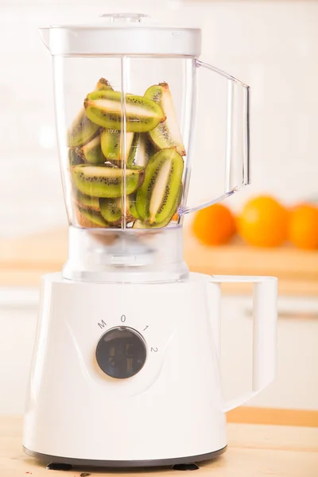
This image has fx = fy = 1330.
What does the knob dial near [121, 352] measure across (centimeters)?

4.2 centimeters

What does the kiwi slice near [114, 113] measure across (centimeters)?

3.0 centimeters

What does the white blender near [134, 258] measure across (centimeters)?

18.8 centimeters

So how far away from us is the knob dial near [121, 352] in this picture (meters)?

1.088 meters

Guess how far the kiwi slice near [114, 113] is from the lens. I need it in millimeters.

1118 millimeters

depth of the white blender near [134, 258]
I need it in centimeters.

110.3 centimeters

